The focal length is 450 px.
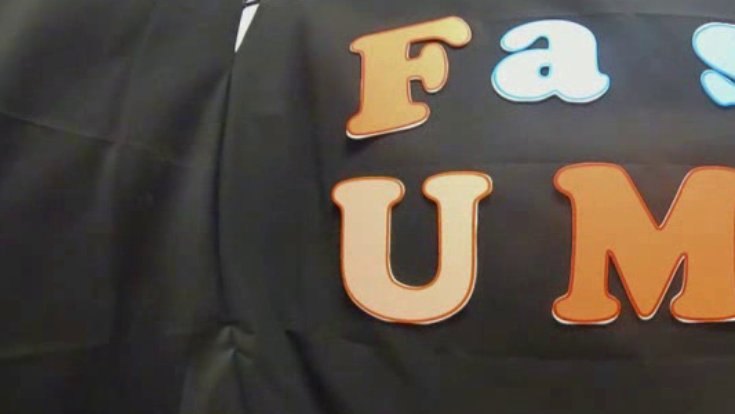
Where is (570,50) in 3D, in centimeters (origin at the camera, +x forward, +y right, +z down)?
(83.3, 41.4, -40.2)

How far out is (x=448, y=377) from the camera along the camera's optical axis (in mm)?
758

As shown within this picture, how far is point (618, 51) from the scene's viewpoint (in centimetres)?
77.9

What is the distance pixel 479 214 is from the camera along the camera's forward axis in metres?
0.814

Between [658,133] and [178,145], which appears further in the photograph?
[178,145]

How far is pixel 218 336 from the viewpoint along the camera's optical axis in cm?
92.2

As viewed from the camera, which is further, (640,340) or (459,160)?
(459,160)

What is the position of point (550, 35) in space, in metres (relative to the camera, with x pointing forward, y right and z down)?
(0.866, 0.383, -0.453)

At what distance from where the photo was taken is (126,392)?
2.108 ft

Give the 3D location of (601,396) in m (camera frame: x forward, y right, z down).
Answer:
(0.623, 0.396, 0.379)

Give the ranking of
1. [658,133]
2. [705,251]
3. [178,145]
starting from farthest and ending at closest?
[178,145] > [658,133] > [705,251]

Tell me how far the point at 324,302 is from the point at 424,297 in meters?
0.228

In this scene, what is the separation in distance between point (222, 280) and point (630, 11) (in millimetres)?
1178

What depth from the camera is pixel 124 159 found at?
775 mm

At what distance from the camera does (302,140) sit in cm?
107.3

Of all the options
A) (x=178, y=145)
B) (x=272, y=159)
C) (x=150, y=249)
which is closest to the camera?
(x=150, y=249)

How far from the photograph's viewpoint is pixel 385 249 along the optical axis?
885 millimetres

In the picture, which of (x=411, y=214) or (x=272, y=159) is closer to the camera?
(x=411, y=214)

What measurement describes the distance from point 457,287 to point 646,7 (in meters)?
0.846

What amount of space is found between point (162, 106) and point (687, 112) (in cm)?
110.0

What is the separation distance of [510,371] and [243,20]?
4.553 ft

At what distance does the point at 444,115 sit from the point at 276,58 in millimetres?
568

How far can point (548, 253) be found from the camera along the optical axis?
2.413 ft
